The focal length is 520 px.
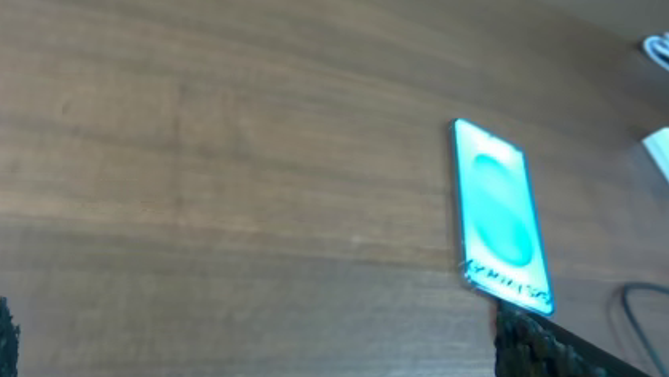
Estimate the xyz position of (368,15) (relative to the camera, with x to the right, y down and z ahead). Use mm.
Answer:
(29, -150, 447)

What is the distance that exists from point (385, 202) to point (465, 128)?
119 mm

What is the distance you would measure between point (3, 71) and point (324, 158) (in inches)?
7.20

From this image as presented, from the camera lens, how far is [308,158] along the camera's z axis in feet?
1.03

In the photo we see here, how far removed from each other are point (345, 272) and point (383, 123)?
0.13 metres

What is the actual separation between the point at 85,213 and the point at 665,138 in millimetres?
596

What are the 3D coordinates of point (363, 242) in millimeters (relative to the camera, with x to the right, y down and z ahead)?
(15, 30, 302)

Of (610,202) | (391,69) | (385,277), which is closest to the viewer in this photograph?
(385,277)

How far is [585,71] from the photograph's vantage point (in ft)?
2.11

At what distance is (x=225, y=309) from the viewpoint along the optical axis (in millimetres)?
234

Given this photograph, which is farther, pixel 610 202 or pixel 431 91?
pixel 610 202

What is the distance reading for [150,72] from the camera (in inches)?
11.08

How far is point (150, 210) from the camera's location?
23.7 centimetres

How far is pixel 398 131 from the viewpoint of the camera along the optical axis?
377 millimetres

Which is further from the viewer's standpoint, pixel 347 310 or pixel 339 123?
pixel 339 123

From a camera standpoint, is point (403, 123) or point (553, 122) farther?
point (553, 122)

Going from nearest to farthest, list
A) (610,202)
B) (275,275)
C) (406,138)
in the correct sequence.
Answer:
(275,275) < (406,138) < (610,202)

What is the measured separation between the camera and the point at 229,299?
0.24 metres

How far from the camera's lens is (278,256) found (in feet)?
0.87

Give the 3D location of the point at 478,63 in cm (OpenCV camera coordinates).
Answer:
(13.5, -12.0, 50.6)

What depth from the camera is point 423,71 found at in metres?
0.44

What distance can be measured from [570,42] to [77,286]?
2.155ft

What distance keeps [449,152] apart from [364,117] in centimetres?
7.4
